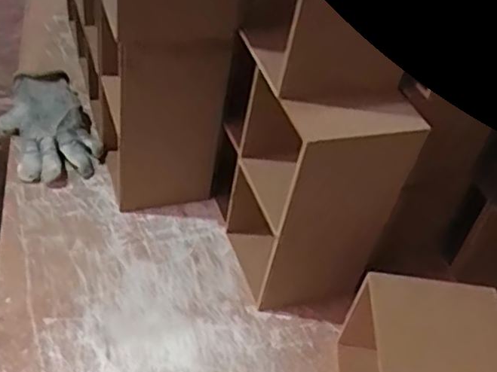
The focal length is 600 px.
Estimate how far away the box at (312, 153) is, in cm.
58.2
